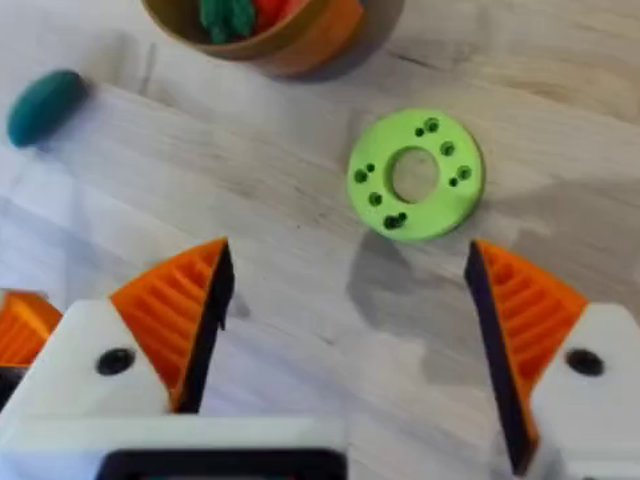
- distance camera to the lime-green disc (centimetres): 33.8
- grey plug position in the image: grey plug not visible
- camera-to-spot at (x=8, y=154) distance (centimetres): 47.4
